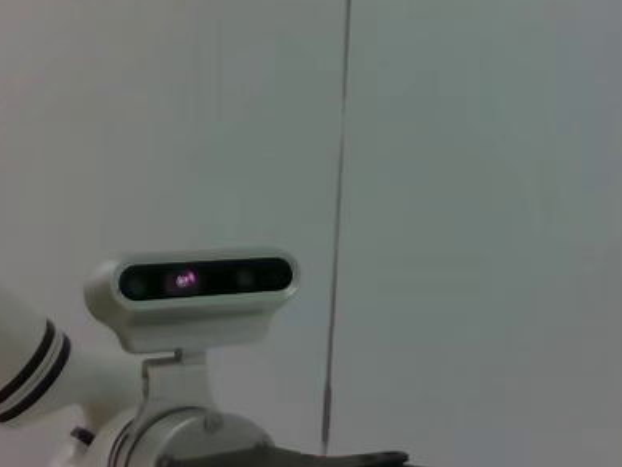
What's the z-distance of pixel (587, 333) from the camera? Tell me briefly.

The range from the camera to pixel (587, 333) is 754 mm.

how far between pixel (317, 154) and pixel (587, 333)
Tell me briefly.

Pixel (317, 154) and pixel (587, 333) sit about 255 mm from each other.

For the log: distance between pixel (293, 69) and pixel (384, 242)? Tell me briefly.

The distance of pixel (293, 69) from pixel (384, 242) is about 148 mm.

How far are pixel (355, 95) and pixel (544, 224) from each other? Tell me briefly.

The distance from pixel (355, 95) to pixel (544, 224) is 180 mm.

Work out how far pixel (317, 154) is from the camera's viewpoint. Tell me briefly.

From where the picture was taken, pixel (317, 154) is about 733 mm away.

